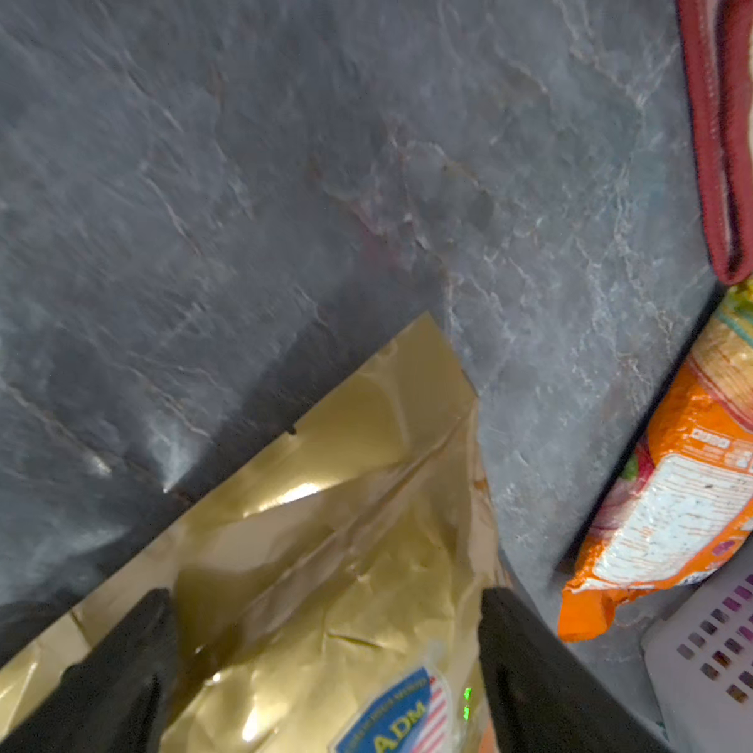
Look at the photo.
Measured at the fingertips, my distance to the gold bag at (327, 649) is 0.7 cm.
